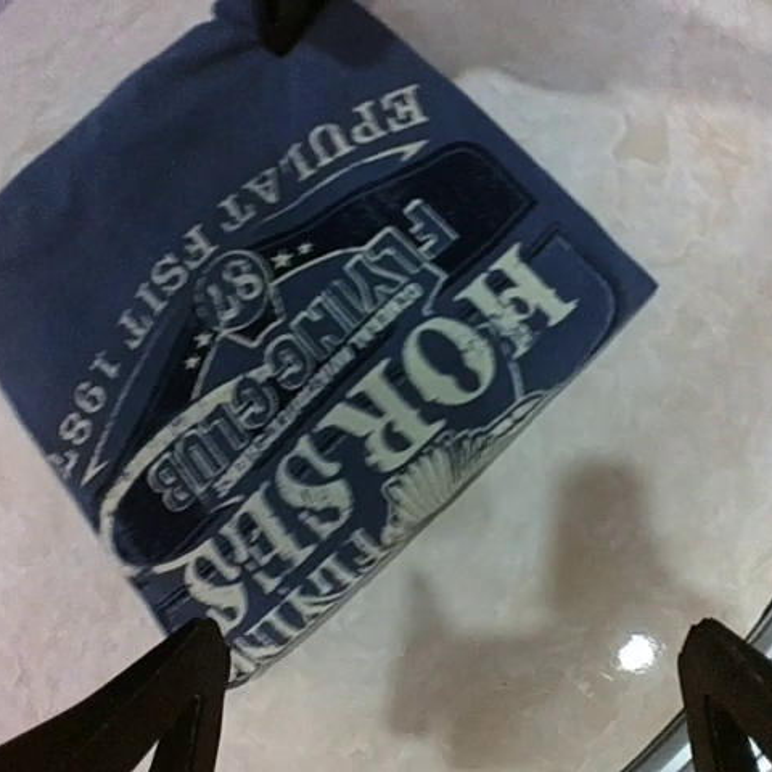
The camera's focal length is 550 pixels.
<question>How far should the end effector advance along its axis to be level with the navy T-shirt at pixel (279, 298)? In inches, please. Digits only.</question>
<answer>6.7</answer>
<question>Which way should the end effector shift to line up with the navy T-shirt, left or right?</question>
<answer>left</answer>
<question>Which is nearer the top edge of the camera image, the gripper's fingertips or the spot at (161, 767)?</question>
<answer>the gripper's fingertips</answer>
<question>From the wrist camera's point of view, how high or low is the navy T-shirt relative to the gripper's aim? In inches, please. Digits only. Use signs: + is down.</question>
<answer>-0.8</answer>
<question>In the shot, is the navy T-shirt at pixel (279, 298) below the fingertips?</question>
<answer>no</answer>
